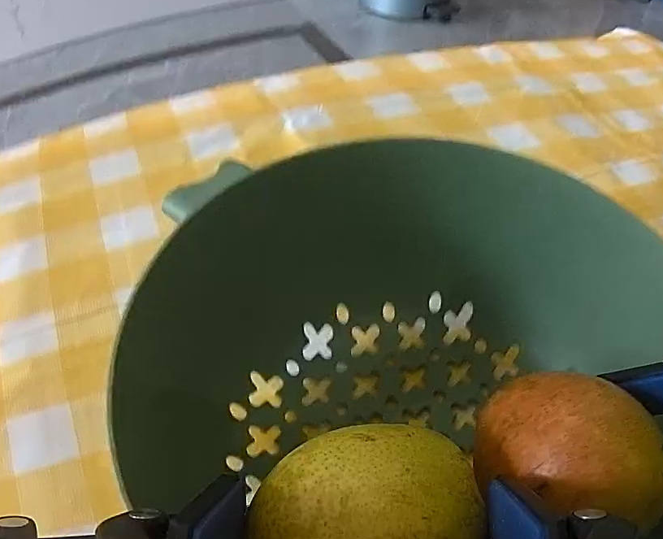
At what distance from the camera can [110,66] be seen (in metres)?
1.28

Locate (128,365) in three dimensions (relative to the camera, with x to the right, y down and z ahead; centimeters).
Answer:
(-6.0, 2.7, 17.0)

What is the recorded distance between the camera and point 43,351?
0.846 ft

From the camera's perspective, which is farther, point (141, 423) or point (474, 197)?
point (474, 197)

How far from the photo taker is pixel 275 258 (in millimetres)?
235

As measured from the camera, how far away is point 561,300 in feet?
0.79

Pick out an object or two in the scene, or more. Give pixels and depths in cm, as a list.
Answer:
- mango (573, 442): 15.3 cm
- green colander bowl (452, 206): 24.7 cm

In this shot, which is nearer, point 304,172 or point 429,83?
point 304,172

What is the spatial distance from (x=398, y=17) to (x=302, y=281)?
55.81 inches

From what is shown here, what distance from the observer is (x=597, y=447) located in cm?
14.9

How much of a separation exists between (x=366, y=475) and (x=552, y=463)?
2.23 inches

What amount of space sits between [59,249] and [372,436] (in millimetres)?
229

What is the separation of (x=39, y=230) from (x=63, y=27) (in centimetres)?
128.8

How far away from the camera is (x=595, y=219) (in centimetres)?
22.0

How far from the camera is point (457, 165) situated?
23.8 cm

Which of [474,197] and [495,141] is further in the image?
[495,141]

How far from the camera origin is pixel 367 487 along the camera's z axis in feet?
0.43

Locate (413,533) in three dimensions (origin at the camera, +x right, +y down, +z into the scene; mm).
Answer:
(18, 58, 124)
